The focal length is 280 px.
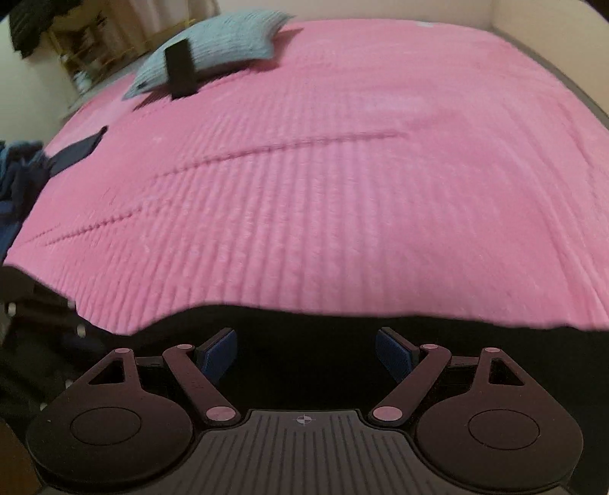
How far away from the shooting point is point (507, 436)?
0.040m

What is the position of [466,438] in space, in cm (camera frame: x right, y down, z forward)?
(3.5, 3.7, 4.3)

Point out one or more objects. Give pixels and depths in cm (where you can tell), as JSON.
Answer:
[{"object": "light blue pillow", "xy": [213, 50], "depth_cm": 48.7}, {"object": "bedspread", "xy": [324, 171]}, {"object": "black box", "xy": [181, 69]}, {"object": "black garment", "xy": [305, 331]}]

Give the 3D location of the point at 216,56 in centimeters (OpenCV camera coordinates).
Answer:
(-18.1, -46.1, 49.5)

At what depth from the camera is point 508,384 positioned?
6.6cm

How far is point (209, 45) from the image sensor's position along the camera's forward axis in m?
0.483

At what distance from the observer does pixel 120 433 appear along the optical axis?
0.044 meters

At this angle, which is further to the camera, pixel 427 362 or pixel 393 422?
pixel 427 362

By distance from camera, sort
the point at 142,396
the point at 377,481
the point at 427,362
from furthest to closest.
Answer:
the point at 427,362 > the point at 142,396 > the point at 377,481

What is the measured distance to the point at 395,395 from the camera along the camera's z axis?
0.212ft

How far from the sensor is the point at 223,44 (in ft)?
1.585

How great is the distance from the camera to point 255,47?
491mm

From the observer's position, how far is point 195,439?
0.050 meters

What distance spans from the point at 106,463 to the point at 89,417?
0.017m

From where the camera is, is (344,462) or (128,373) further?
(128,373)

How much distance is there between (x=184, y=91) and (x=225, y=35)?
0.541ft

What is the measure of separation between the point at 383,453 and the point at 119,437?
5.4cm

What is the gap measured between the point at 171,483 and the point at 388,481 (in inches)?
1.50
